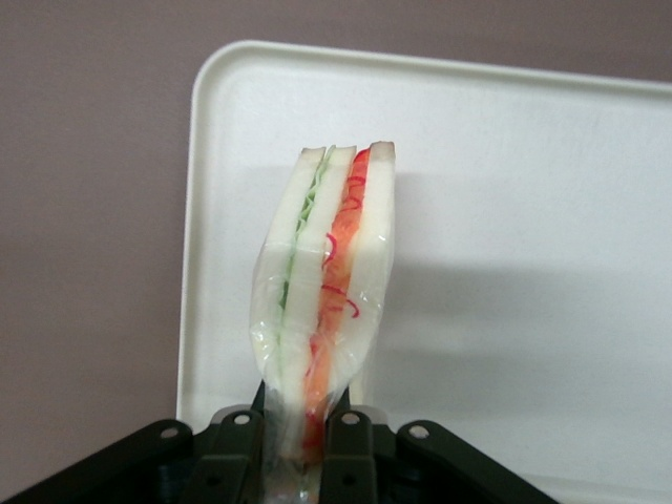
Input: Tell me the distance from the viewpoint to the surface at 110,320. A rough figure will do. Reply in plain English.
Output: The surface at 110,320 is at a depth of 267 mm.
Input: The surface at 26,464 is how far from the camera? A rough figure will do. Reply in plain English.
Output: The image puts the surface at 26,464 at a depth of 286 mm.
Input: Guess how far the surface at 105,164 is from the lens. A rough figure will do. Reply in plain English.
Output: The depth of the surface at 105,164 is 251 mm.
Input: How far away does the surface at 181,352 sit from the point where this was shot? A rough figure will do. Reply in plain English.
Output: The depth at the surface at 181,352 is 257 mm.
Input: Looking at this photo, what's the depth of the surface at 560,284? A rough figure will do. Reply in plain English.
Output: The range from the camera to the surface at 560,284 is 249 mm.
Input: Estimate, in the real 3D scene, the distance from the surface at 110,320 to the surface at 67,66. A rough figure will do. Reply in plain English.
Output: The vector from the surface at 110,320 to the surface at 67,66 has a length of 159 mm.
Input: What's the distance to the surface at 470,296 from the camera position? A rough figure will do. Reply in plain English.
Output: The distance between the lens and the surface at 470,296 is 252 mm.
Input: does the camera sit more than 100 mm from the surface at 67,66
Output: yes
